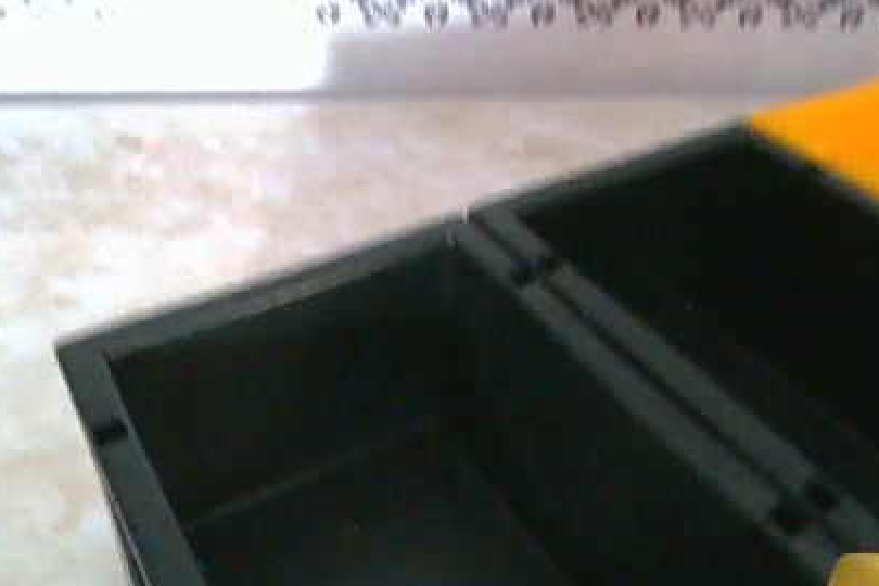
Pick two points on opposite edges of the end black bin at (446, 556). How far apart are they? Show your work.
Real size ≈ 14.3 cm
Edge pixels: (113, 510), (814, 510)
Size in the image = 814 − 113 = 701 px
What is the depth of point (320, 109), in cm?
46.8
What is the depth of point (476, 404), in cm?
26.4
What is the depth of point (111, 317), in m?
0.333
